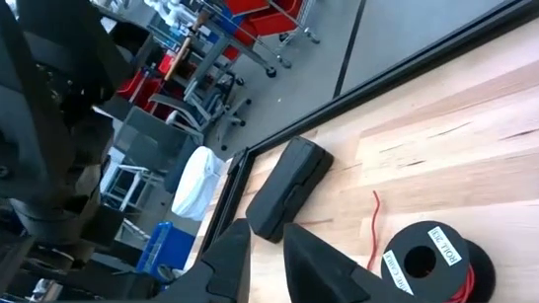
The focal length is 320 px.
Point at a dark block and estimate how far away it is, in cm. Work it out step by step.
Position in the image: (288, 188)
Edge pixels: (257, 235), (316, 144)
Size in the image = √((316 - 257)² + (235 - 144)²) = 108 px
Physical size ≈ 15.6 cm
Distance = focal length · physical size / size in the image = 320 · 15.6 / 108 = 46.2 cm
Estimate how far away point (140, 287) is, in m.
0.556
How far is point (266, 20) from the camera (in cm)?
290.6
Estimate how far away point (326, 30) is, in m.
2.780
